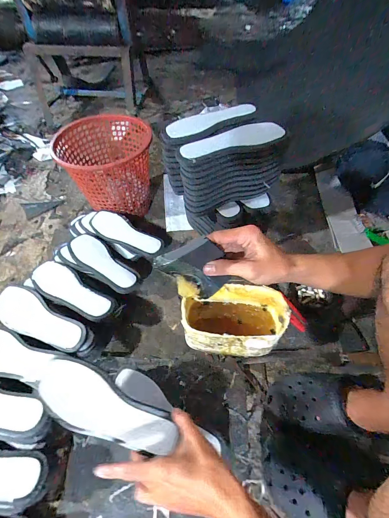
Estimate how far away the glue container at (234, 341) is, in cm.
54.9
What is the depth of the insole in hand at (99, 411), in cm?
39.2
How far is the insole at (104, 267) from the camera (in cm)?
63.4
